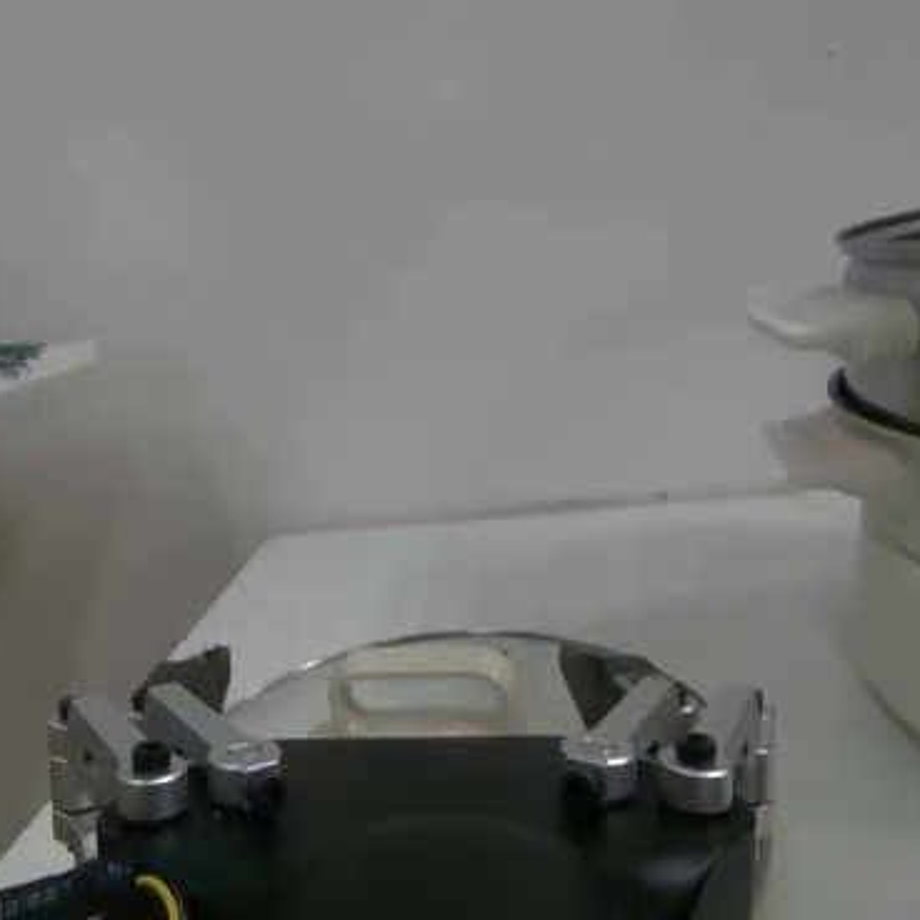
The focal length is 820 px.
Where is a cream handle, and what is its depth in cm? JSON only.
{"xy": [838, 321], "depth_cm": 31.9}
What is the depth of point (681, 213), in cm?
62.9
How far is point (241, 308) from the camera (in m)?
0.73
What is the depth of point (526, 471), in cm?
71.3
